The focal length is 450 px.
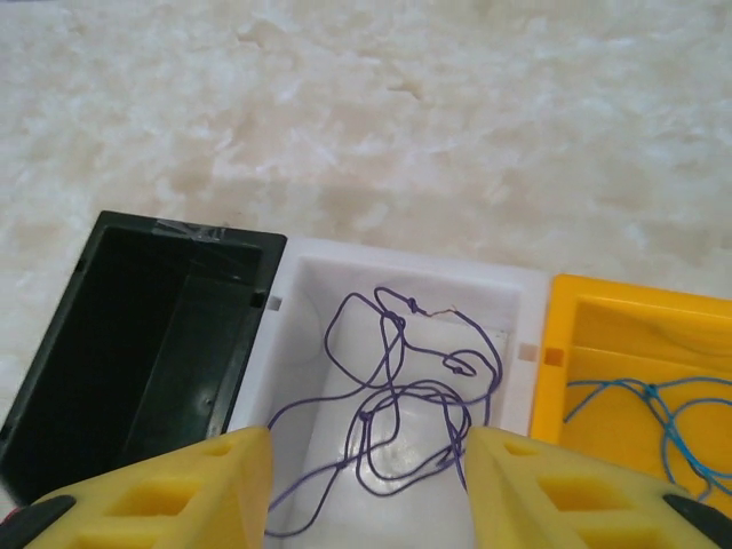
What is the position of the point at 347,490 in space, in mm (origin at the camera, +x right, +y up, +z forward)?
(-10, -115, 245)

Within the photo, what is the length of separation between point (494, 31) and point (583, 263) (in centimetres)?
19.0

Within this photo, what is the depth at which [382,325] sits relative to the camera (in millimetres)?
246

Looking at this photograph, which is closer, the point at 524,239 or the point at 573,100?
the point at 524,239

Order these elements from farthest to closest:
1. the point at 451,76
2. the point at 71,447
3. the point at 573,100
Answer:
the point at 451,76, the point at 573,100, the point at 71,447

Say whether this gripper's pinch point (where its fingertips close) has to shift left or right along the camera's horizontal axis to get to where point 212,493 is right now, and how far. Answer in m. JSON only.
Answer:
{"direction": "left", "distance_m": 0.023}

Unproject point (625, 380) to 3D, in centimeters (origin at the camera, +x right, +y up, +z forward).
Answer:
(13.2, -5.1, 22.7)

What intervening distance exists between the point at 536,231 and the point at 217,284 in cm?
21.1

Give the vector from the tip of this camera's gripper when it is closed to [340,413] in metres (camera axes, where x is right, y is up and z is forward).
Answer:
(-0.016, -0.042, 0.166)

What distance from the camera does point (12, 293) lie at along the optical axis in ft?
1.170

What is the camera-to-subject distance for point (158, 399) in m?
0.291

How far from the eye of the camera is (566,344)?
171 millimetres

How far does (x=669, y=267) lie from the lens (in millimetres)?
247

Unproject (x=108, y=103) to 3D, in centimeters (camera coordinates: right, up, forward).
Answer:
(-23.5, 16.0, 40.6)

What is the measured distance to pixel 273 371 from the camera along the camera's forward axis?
20.3cm

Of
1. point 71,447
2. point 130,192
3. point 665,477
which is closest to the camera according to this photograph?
point 665,477

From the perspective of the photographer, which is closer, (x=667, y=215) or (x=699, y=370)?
(x=699, y=370)

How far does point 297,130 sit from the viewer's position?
341 millimetres

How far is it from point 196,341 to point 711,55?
1.245 ft

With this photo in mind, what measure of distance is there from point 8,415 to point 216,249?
5.17 inches

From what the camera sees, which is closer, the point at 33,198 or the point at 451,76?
the point at 451,76

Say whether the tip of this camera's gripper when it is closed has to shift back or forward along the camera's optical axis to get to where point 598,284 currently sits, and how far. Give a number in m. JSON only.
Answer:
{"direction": "forward", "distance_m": 0.083}

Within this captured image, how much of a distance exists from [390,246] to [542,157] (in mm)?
113

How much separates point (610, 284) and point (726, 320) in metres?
0.040

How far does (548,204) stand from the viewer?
0.275 meters

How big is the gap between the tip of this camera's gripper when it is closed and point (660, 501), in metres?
0.051

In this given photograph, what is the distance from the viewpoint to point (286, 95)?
0.356 meters
